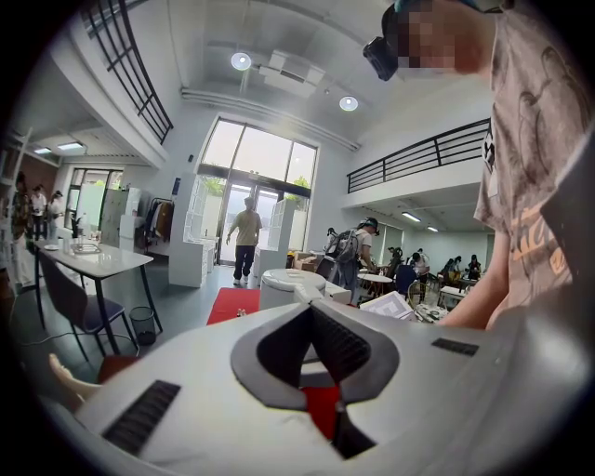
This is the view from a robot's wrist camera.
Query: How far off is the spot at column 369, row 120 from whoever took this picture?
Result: 3.310 metres.
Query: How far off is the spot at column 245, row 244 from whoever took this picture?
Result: 2.509 metres.
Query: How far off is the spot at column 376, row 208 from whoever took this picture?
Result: 4.275 metres.
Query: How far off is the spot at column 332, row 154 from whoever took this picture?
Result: 4.043 metres.
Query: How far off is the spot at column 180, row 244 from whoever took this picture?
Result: 1.657 metres.
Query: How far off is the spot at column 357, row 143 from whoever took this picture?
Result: 3.965 metres.
